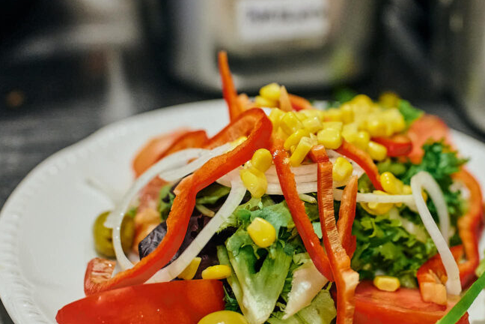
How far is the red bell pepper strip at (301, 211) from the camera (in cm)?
59.2
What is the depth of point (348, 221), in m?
0.60
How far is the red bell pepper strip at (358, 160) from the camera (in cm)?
61.6
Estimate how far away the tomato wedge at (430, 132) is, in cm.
68.2
